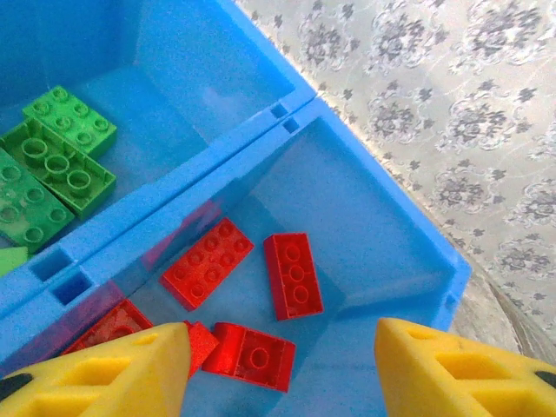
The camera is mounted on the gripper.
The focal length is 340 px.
camera-to-surface at column 13, row 94 distance: 23 centimeters.
depth at the surface at column 473, row 59: 31 centimeters.
more remote of the surface at column 122, row 113 and the surface at column 82, row 278: The surface at column 122, row 113.
nearer of the surface at column 509, row 132 and the surface at column 441, row 357: The surface at column 441, row 357.
measured depth of the surface at column 354, row 161: 21 centimeters.
